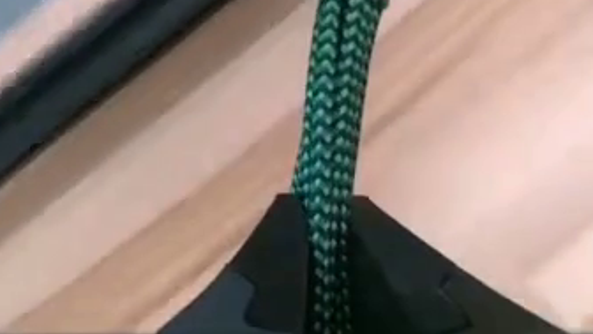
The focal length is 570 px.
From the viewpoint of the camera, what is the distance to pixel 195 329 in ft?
0.20

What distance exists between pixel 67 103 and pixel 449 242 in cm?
13.2

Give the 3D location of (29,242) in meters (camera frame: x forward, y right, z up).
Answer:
(0.192, -0.091, -0.026)

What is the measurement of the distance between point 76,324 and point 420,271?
5.94 inches

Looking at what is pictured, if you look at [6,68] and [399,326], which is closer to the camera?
[399,326]

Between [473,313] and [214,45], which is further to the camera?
[214,45]

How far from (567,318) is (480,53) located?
0.09m

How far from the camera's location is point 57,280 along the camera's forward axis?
0.19m

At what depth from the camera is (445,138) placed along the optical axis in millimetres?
190

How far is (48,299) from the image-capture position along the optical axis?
19.2 cm

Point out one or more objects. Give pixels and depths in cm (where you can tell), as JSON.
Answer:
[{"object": "black rail", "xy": [20, 136], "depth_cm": 18.4}, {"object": "stretch", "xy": [320, 186], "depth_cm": 9.5}, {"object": "bundled green braided cable", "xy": [345, 15]}]

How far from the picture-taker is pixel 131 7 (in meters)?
0.18

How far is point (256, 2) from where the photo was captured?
191 mm

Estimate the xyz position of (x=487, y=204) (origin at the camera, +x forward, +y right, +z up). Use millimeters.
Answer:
(190, 62, -12)

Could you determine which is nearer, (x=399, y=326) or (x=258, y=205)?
(x=399, y=326)

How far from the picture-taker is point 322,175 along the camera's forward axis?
95mm

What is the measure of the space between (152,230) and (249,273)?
0.406 feet

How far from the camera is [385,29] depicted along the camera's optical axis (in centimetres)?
19.1
